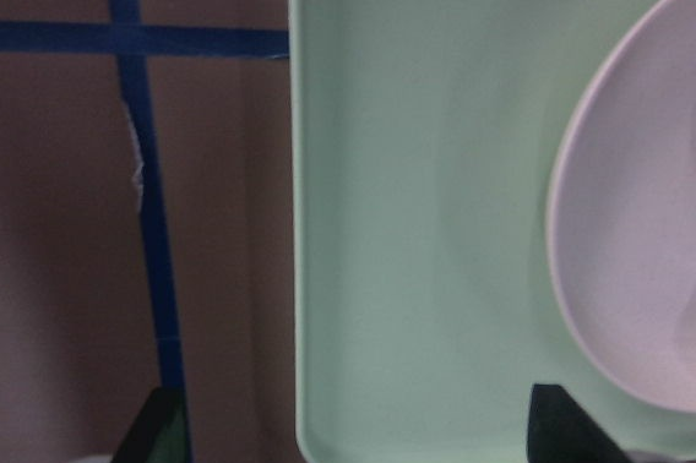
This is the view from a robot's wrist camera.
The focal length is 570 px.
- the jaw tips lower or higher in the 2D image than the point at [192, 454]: Higher
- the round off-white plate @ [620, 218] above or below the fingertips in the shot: Above
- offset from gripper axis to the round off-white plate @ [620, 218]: Right 117 mm, up 39 mm
